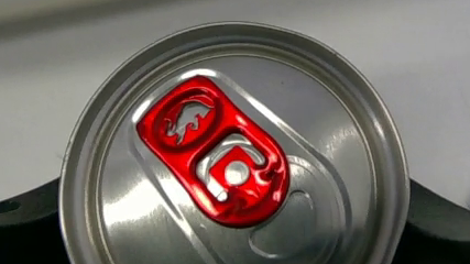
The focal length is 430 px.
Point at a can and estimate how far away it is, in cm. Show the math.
Position in the image: (236, 193)
Edge pixels: (61, 182), (407, 182)
Size in the image = 407 - 61 = 346 px
Physical size ≈ 6.2 cm
Distance = focal length × physical size / size in the image = 430 × 6.2 / 346 = 7.7 cm
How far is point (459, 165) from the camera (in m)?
0.31
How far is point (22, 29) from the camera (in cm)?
32.8
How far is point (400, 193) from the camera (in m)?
0.08
